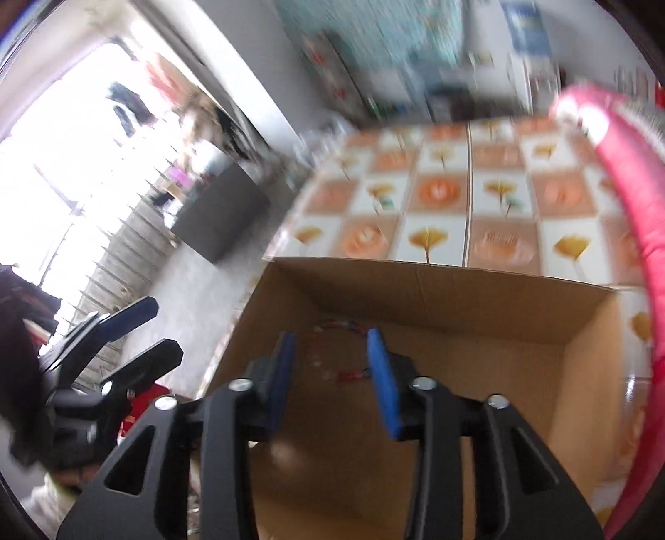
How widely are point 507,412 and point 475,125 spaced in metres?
0.524

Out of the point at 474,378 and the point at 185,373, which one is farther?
the point at 185,373

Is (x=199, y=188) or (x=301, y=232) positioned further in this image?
(x=199, y=188)

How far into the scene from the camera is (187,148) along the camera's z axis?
1.486 metres

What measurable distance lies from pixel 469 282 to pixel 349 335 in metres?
0.145

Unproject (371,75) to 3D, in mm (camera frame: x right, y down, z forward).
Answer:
(300, -1405, 1385)

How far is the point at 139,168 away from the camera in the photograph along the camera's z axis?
1.731 meters

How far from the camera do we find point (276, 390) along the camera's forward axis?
0.077 meters

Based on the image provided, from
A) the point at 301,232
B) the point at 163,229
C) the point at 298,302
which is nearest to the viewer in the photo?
the point at 298,302

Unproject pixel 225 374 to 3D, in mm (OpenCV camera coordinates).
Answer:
(-91, 88, 199)

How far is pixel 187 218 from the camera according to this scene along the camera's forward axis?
1238 millimetres

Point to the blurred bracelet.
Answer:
(337, 328)

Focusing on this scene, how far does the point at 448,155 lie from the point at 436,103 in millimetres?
1110

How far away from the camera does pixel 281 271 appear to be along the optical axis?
0.251 meters

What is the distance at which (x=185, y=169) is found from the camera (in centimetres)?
143.2

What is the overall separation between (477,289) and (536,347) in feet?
0.316

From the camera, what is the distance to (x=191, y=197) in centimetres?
123.5

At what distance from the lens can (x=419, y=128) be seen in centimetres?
45.1
